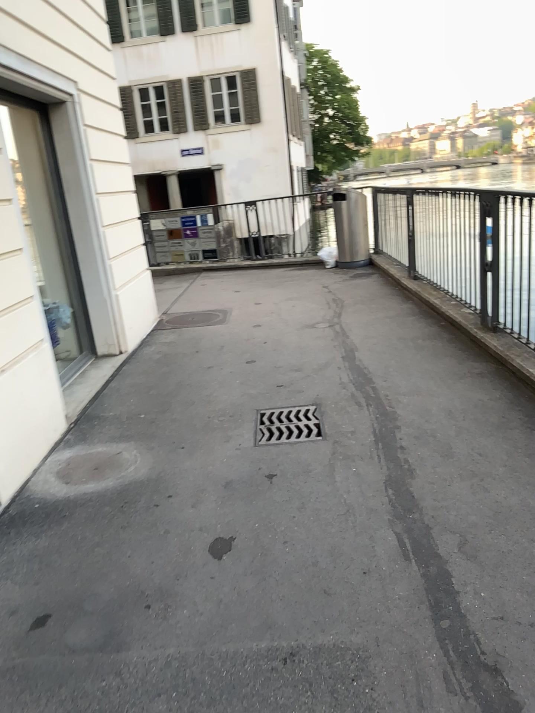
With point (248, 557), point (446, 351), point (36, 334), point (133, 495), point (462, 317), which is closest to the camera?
point (248, 557)

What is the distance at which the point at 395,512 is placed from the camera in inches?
96.9

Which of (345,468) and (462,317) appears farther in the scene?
(462,317)

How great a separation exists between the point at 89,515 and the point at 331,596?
123cm

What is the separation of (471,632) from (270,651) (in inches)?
23.8

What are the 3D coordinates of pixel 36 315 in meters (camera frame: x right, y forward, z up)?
(-1.34, 3.44, 0.23)

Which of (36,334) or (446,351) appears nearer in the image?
(36,334)

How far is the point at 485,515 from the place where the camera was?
2.37 metres

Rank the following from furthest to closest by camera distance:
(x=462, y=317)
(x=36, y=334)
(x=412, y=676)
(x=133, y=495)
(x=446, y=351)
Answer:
(x=462, y=317)
(x=446, y=351)
(x=36, y=334)
(x=133, y=495)
(x=412, y=676)

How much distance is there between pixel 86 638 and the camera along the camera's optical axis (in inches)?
76.2

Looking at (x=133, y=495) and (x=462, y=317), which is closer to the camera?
(x=133, y=495)

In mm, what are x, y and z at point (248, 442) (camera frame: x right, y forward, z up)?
(-114, 3309, -492)

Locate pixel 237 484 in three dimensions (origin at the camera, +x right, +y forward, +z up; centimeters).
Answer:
(-15, 285, -62)

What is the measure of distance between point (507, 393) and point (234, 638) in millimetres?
2354

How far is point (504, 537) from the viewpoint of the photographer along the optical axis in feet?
7.25

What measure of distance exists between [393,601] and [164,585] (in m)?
0.81

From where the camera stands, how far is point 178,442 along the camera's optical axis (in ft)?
11.1

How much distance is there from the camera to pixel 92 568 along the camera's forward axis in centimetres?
230

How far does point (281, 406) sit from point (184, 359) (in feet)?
4.80

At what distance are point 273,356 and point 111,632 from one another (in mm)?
3086

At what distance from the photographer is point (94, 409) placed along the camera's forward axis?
3.99 metres

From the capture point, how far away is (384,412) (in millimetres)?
3510

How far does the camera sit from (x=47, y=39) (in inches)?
169
